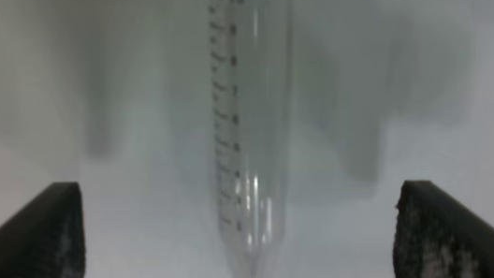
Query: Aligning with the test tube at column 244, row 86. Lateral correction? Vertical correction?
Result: right 0.4 centimetres, up 1.9 centimetres
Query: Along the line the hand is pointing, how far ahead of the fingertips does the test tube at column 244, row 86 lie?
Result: 2.6 centimetres
